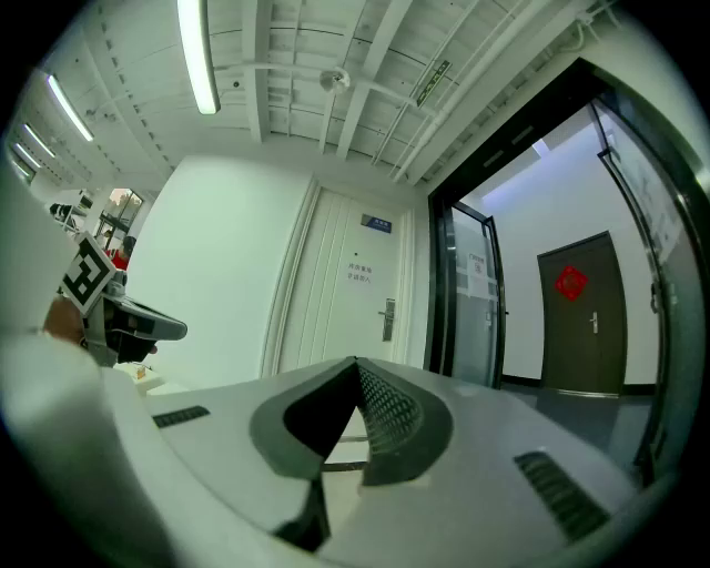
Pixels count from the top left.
range to the spot at pixel (386,180) ... 1.54 m
distance camera to the spot at pixel (438,317) ... 1.27 m
farther one between the spot at pixel (406,259) and the spot at pixel (215,359) ... the spot at pixel (406,259)
closest to lens, the spot at pixel (255,272) or the spot at pixel (445,298) ... the spot at pixel (255,272)
